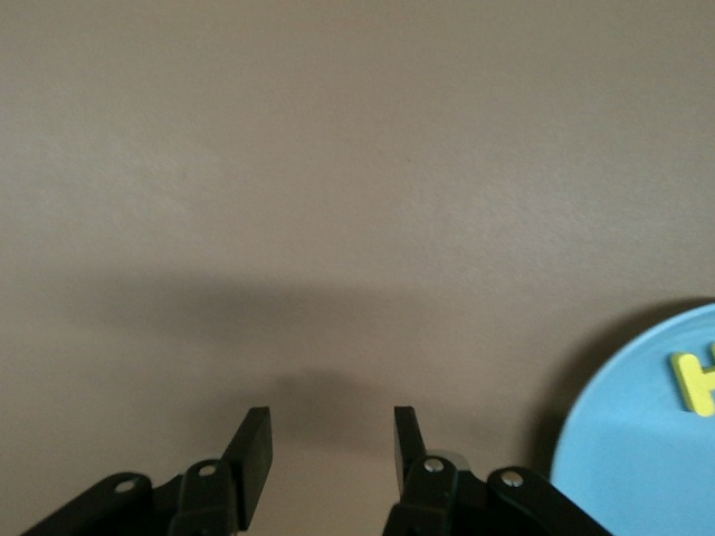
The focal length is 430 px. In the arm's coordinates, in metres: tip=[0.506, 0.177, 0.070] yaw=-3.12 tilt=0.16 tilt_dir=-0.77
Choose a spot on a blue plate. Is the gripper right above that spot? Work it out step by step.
Blue plate: at (634, 460)
Going straight down, the gripper lands at: (354, 377)
Gap right in the image ≈ 0.144 m
Gap up in the image ≈ -0.042 m
Image right, in the arm's axes = (cos(yaw), sin(yaw)) = (cos(-3.12), sin(-3.12)) = (-1.000, -0.022)
Image up, in the arm's axes = (-sin(yaw), cos(yaw)) = (0.022, -1.000)
Move = gap right × image right + gap up × image up = 0.144 × (-1.000, -0.022) + (-0.042) × (0.022, -1.000) = (-0.145, 0.039) m
Goal = tip + move = (0.506, 0.177) + (-0.145, 0.039) = (0.361, 0.216) m
Distance to move = √((-0.145)² + 0.039²) = 0.150 m
Lined up (within 0.02 m)? 0.150 ≥ 0.02, so no
